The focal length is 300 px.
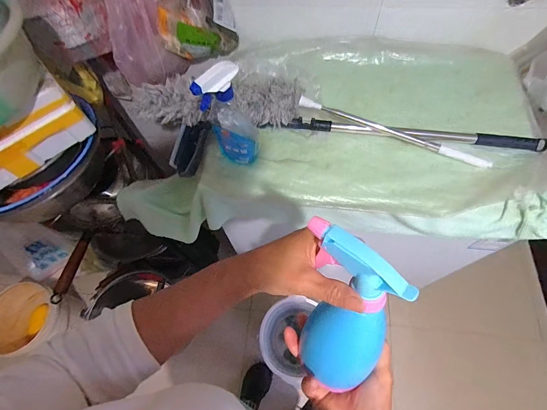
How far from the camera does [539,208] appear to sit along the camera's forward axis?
0.567 m

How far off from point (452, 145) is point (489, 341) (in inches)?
43.01

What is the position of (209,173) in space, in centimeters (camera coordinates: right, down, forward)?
(-13.9, -6.9, 64.2)

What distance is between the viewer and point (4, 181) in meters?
0.597

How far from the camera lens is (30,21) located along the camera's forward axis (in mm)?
676

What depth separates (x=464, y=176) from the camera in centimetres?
61.2

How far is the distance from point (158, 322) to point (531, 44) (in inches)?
42.09

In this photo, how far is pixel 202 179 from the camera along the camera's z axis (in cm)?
63.9

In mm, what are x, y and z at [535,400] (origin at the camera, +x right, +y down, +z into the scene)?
(1011, 756, 1143)

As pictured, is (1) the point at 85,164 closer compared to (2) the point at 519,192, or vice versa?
(2) the point at 519,192

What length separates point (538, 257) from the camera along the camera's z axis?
127.5cm

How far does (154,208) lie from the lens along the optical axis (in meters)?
0.761

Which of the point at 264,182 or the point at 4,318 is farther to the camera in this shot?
the point at 4,318

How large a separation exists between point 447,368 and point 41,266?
1.623 metres

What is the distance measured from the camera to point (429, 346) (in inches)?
49.75

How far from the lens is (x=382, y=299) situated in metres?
0.244

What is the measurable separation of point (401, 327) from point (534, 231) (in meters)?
0.815

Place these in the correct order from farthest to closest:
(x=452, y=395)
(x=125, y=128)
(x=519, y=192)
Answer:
(x=452, y=395) > (x=125, y=128) > (x=519, y=192)

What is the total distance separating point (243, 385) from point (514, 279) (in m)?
1.233

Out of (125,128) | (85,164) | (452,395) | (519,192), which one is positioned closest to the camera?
(519,192)

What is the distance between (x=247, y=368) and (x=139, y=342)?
105.6 cm

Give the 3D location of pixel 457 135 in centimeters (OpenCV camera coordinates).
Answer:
(40.1, -15.3, 64.5)
